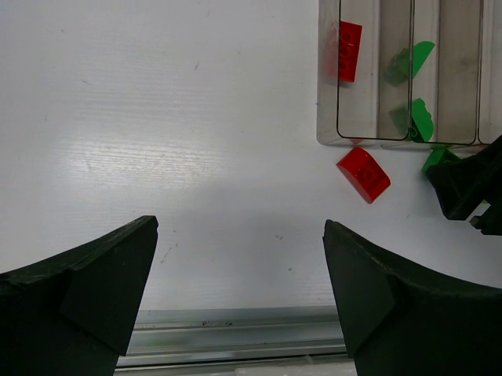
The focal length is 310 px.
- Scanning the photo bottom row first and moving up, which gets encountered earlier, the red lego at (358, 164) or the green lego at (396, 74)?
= the red lego
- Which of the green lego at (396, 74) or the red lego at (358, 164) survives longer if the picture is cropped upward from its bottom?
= the green lego
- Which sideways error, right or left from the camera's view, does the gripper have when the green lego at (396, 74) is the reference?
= left
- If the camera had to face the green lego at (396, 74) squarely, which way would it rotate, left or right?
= right
